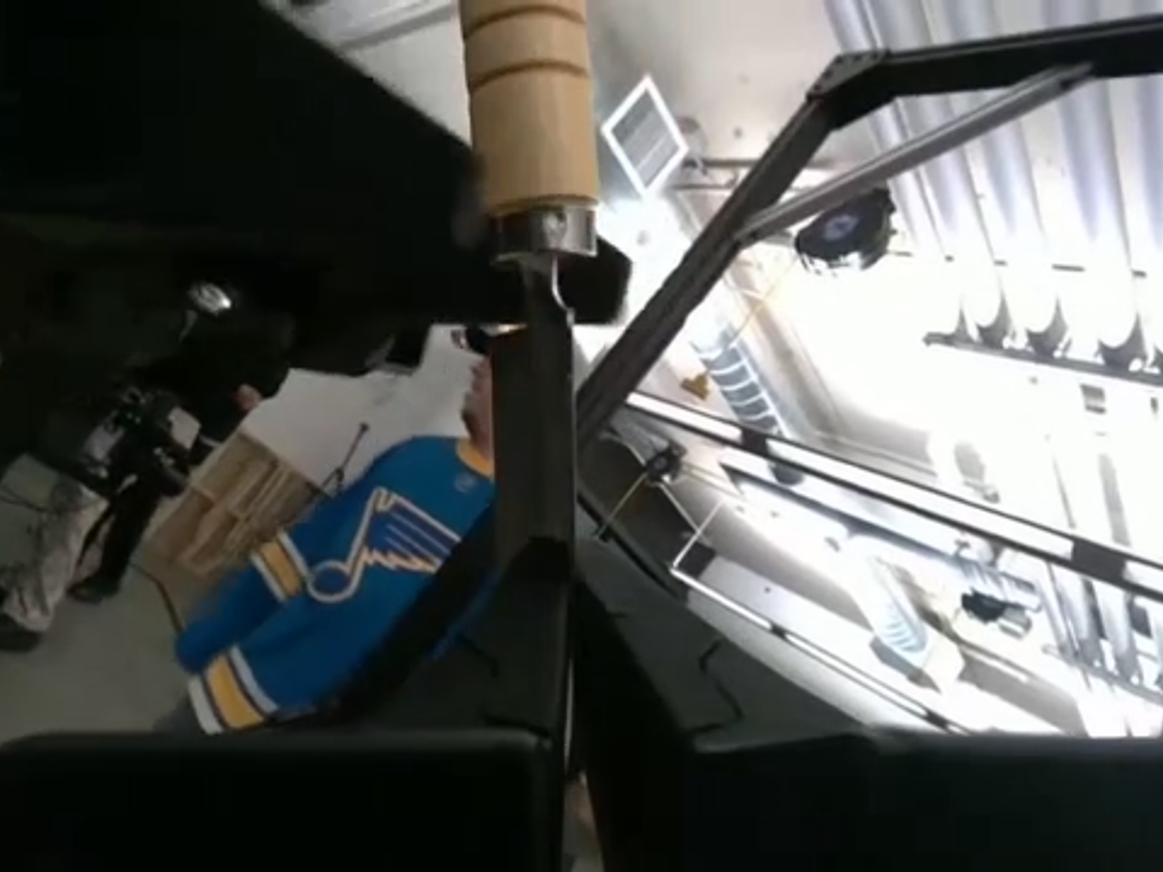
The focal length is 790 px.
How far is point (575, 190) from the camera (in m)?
0.101
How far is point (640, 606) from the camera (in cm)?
8.1
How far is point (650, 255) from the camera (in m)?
3.116
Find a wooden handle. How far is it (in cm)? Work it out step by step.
Position in the image: (546, 59)
Opposite edges: (471, 108), (591, 98)
Size in pixels = √((591 − 471)² + (108 − 98)²) = 120 px
Physical size ≈ 1.6 cm
Depth = focal length × physical size ÷ size in pixels = 790 × 1.6 ÷ 120 = 10.5 cm
